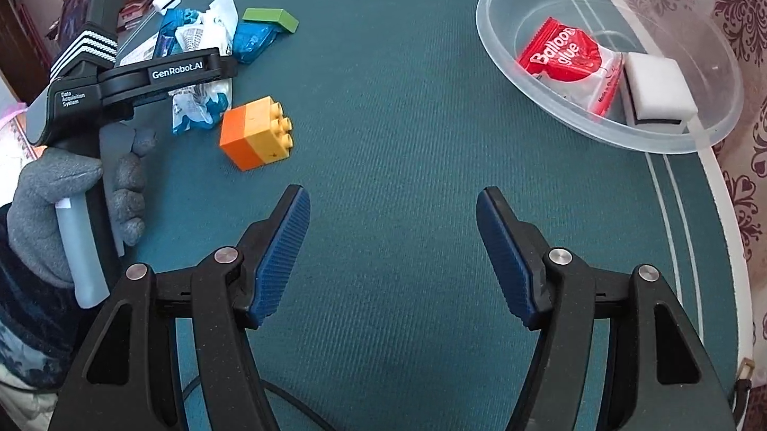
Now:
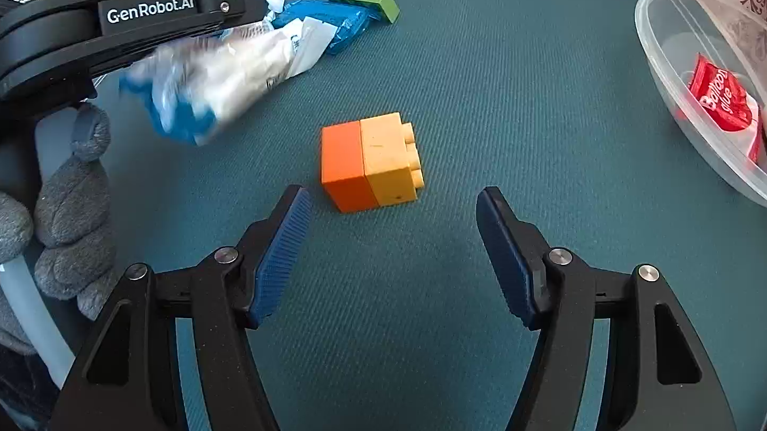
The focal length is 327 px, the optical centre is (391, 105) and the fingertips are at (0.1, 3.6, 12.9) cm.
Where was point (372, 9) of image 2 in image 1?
[274, 25]
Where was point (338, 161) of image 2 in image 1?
[230, 132]
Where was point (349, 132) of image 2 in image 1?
[238, 112]
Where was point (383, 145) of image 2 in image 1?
[255, 117]
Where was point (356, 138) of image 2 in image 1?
[242, 116]
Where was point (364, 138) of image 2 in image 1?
[246, 115]
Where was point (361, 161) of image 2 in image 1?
[243, 130]
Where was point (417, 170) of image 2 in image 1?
[283, 134]
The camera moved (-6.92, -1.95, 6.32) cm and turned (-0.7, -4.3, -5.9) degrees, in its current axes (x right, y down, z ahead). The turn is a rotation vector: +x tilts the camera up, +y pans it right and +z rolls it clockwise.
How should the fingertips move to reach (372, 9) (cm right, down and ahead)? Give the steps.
Match in image 1: (274, 25)
Lens distortion: too large to triangulate
Estimated depth ≈ 25.2 cm
Right of the camera ≈ -1.5 cm
Down from the camera ≈ -7.6 cm
Offset = (right, down, depth) - fingertips = (-1.5, -7.6, 25.2) - (0.1, 3.6, 12.9) = (-1.6, -11.2, 12.3) cm
Is that point where the fingertips would close? no
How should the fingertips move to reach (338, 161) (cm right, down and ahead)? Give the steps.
Match in image 1: (230, 132)
Lens distortion: too large to triangulate
Estimated depth ≈ 14.0 cm
Right of the camera = (x - centre x) × depth / focal length = (338 - 391) × 14.0 / 327 = -2.3 cm
Down from the camera = (y - centre y) × depth / focal length = (161 - 105) × 14.0 / 327 = 2.4 cm
Offset = (right, down, depth) - fingertips = (-2.3, 2.4, 14.0) - (0.1, 3.6, 12.9) = (-2.4, -1.2, 1.1) cm
Is that point where the fingertips would close? maybe
